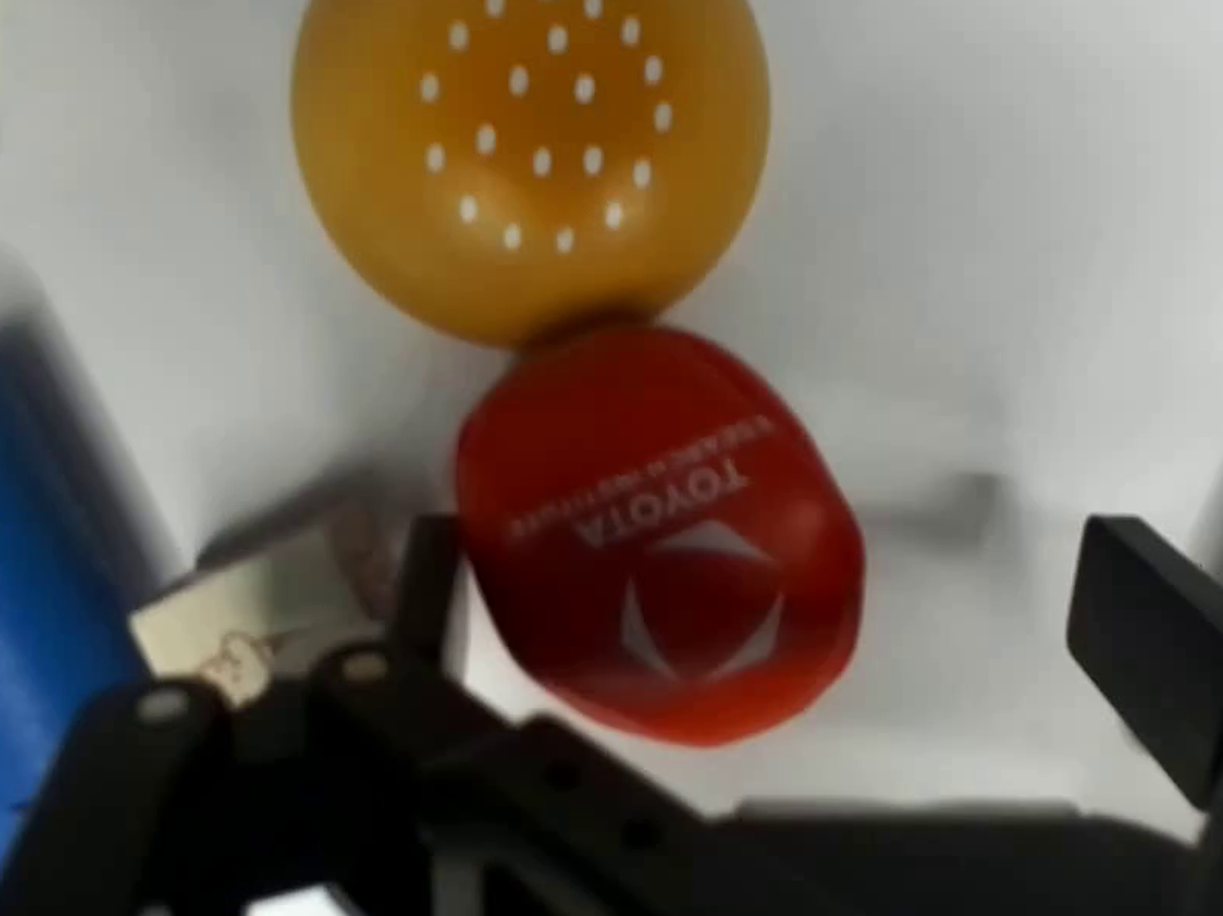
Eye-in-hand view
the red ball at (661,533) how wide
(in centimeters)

4.8 centimeters

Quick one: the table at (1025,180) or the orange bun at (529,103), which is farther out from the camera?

the table

